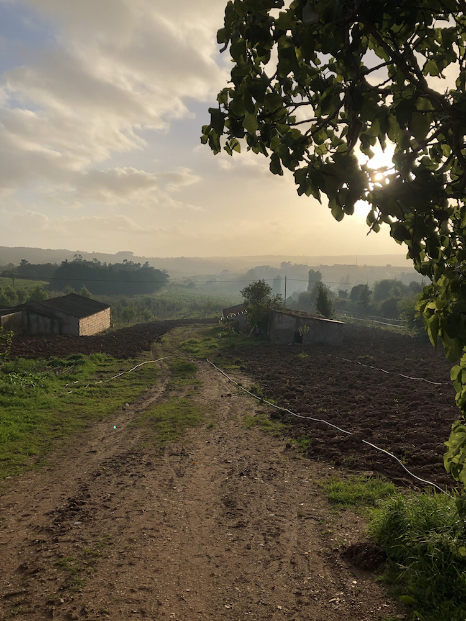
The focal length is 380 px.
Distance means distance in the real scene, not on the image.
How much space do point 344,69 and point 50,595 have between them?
630cm

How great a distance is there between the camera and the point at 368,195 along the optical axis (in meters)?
2.41

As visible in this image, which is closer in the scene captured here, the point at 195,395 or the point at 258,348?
the point at 195,395

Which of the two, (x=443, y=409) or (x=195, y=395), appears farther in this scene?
(x=195, y=395)

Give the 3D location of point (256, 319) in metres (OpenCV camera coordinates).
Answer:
(2.11, 0.82, 34.03)

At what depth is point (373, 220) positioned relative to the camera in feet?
8.44

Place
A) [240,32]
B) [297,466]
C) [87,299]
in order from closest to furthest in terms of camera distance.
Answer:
[240,32]
[297,466]
[87,299]

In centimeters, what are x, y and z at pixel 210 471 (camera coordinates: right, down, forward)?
(-53, 385, 898)

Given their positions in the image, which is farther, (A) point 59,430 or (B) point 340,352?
(B) point 340,352

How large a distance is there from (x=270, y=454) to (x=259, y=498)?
257cm

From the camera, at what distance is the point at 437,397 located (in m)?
14.7

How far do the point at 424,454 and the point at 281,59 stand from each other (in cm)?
937

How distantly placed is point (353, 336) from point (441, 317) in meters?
38.8

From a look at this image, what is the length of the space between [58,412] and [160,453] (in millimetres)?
5140

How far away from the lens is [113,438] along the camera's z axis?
36.9 feet

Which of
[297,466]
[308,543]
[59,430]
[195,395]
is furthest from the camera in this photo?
[195,395]

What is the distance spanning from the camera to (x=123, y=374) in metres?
19.9

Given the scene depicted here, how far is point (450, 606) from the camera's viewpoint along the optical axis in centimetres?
380

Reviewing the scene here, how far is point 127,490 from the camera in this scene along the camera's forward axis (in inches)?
312

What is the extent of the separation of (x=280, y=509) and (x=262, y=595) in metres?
2.36

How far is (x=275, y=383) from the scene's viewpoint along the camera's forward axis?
18266 mm

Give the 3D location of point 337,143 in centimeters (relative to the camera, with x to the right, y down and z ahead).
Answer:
(76, -121, 272)

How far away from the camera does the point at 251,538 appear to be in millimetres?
6184
